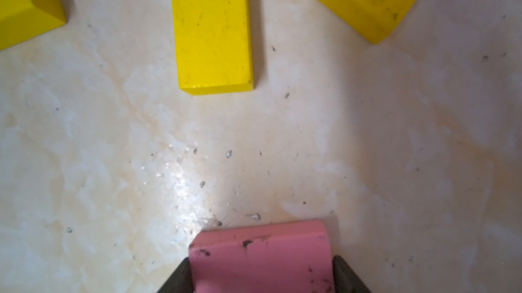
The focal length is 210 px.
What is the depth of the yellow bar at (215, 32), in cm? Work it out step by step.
True size ≈ 3.1 cm
Opposite edges: (174, 35), (249, 30)
Apparent size = √((249 - 174)² + (35 - 30)²) = 75 px
Depth = focal length × true size / apparent size = 210 × 3.1 / 75 = 8.7 cm
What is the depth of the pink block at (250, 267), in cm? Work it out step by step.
True size ≈ 5.9 cm
Opposite edges: (191, 273), (331, 260)
Apparent size = √((331 - 191)² + (273 - 260)²) = 141 px
Depth = focal length × true size / apparent size = 210 × 5.9 / 141 = 8.8 cm
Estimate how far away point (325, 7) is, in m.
0.094
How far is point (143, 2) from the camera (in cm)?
9.8
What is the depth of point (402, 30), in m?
0.093
